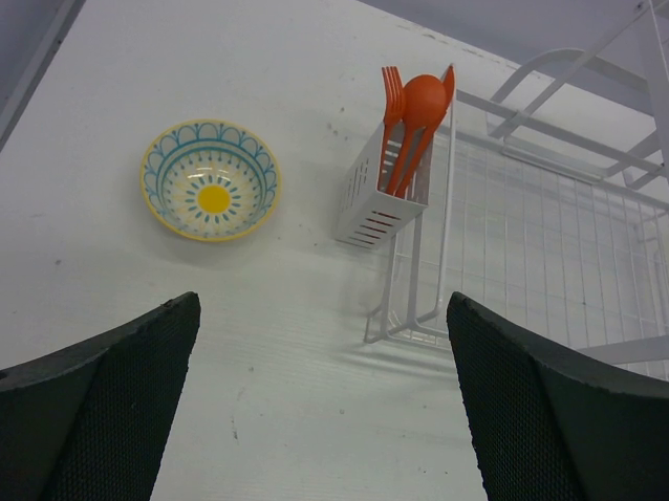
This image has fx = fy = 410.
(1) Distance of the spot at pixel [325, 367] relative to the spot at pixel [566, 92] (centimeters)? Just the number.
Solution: 59.0
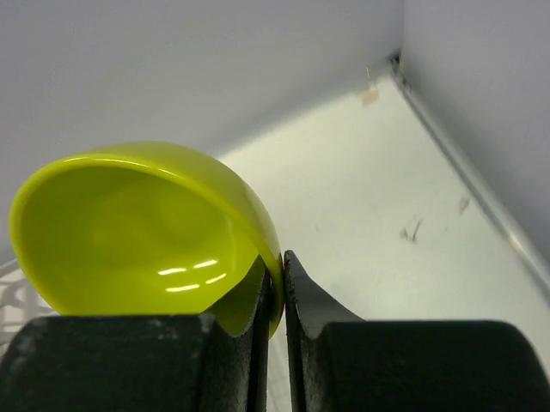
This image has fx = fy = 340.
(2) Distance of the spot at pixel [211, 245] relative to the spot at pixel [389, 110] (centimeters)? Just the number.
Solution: 49.6
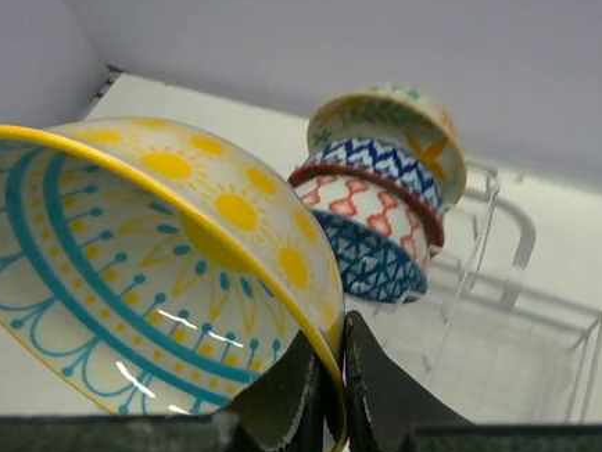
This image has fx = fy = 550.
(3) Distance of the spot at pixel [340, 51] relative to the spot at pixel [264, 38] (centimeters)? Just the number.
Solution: 11.1
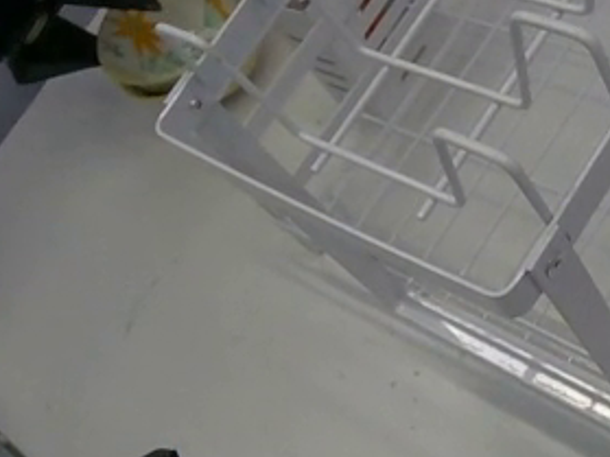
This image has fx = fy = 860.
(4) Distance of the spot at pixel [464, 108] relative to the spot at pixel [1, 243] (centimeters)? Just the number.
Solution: 40.1
